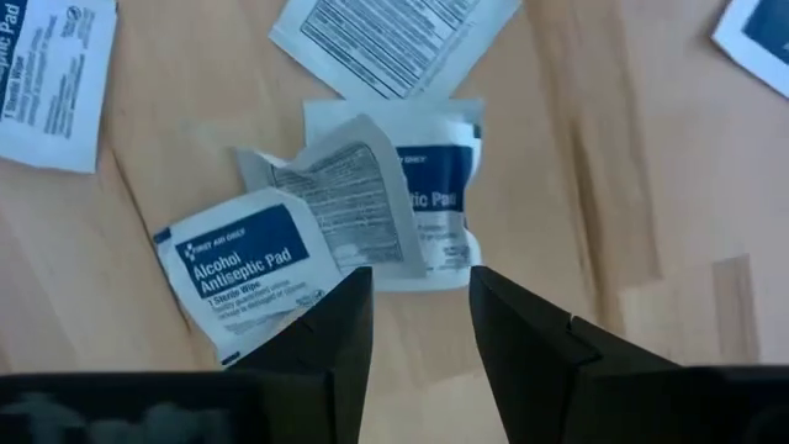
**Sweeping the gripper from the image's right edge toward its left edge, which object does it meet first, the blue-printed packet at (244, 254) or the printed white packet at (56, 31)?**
The blue-printed packet

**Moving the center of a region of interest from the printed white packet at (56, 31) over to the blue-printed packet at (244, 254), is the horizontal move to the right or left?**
Right

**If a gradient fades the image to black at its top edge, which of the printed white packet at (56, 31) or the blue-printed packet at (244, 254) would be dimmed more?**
The printed white packet

